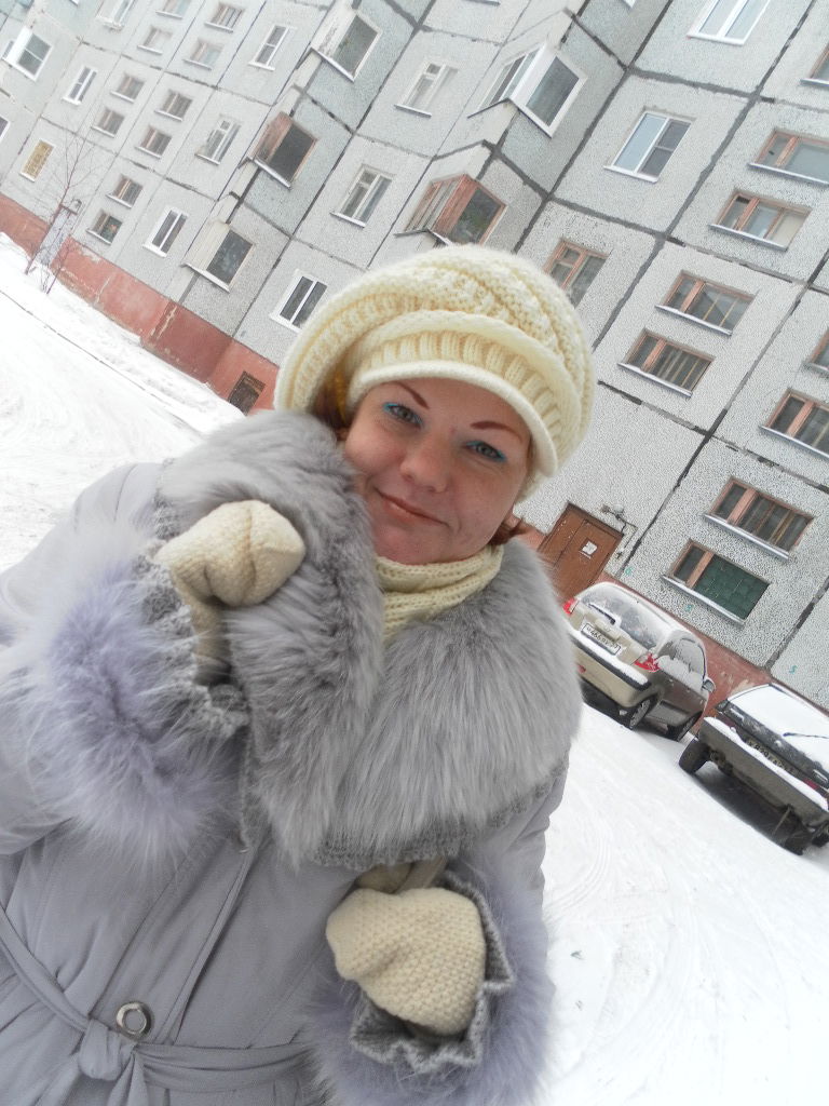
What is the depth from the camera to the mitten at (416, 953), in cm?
61.0
